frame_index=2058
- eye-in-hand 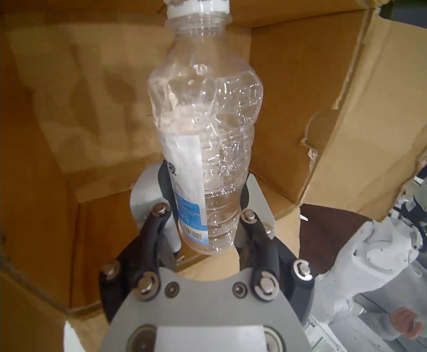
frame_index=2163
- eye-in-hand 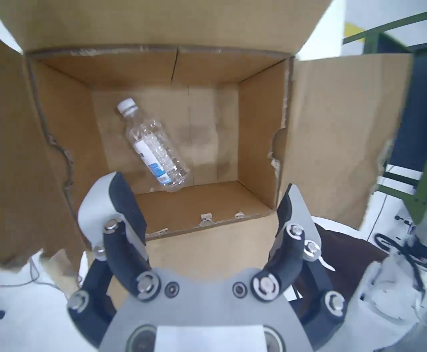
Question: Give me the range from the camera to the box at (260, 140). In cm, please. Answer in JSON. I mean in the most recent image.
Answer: {"value_cm": 29.3}

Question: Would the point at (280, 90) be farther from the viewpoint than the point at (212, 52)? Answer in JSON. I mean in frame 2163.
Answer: {"value": true}

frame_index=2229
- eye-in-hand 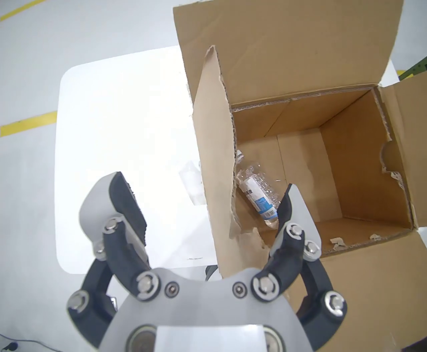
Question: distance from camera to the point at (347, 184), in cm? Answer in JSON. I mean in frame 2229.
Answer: {"value_cm": 33.1}

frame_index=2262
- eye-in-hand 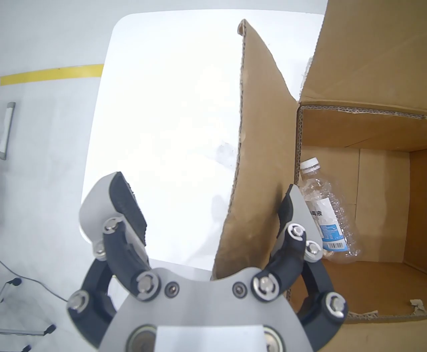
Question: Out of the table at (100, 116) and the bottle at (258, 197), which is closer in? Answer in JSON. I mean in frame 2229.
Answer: {"value": "bottle"}

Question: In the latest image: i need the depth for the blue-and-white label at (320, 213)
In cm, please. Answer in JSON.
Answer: {"value_cm": 25.6}

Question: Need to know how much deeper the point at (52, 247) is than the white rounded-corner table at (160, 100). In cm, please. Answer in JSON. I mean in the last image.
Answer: {"value_cm": 70.1}

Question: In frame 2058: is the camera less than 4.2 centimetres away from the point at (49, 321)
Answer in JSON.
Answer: {"value": false}

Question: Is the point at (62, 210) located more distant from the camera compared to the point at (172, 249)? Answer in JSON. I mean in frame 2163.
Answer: {"value": false}

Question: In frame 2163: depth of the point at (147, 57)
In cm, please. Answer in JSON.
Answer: {"value_cm": 17.6}

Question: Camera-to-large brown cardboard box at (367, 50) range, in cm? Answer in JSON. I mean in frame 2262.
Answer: {"value_cm": 12.4}

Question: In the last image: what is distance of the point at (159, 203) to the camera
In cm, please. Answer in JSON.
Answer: {"value_cm": 35.1}

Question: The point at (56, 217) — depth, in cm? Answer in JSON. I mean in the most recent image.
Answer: {"value_cm": 107.2}

